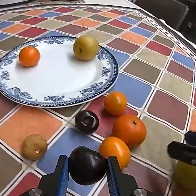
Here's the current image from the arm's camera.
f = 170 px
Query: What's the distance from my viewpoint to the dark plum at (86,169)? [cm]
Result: Roughly 10.9 cm.
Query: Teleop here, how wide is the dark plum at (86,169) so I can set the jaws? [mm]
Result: Roughly 27 mm.
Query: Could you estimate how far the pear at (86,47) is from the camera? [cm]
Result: Roughly 28.7 cm.
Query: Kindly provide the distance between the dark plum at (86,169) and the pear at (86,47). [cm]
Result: Roughly 23.7 cm.
